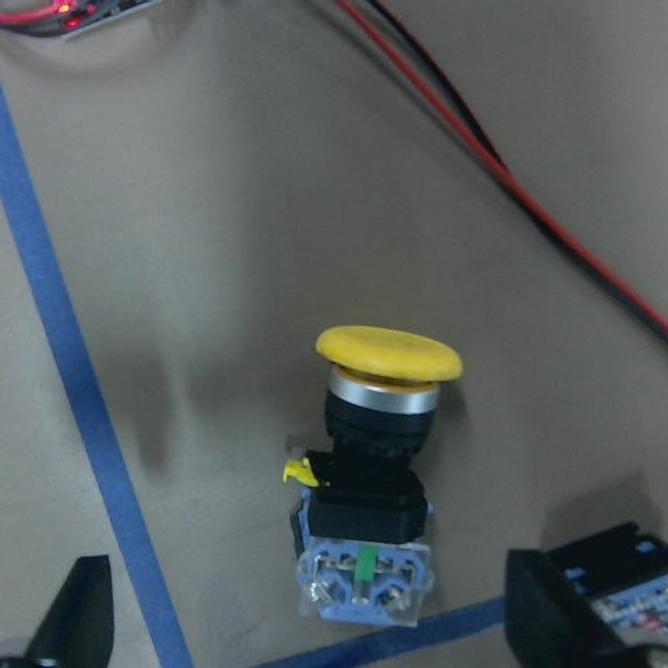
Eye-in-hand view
how far do I still have to push forward to be even with the yellow-capped button at (377,351)
=> 1.0 cm
Does the ray from the fingers go within 4 cm of the yellow-capped button at (377,351)? Yes or no?
=> No
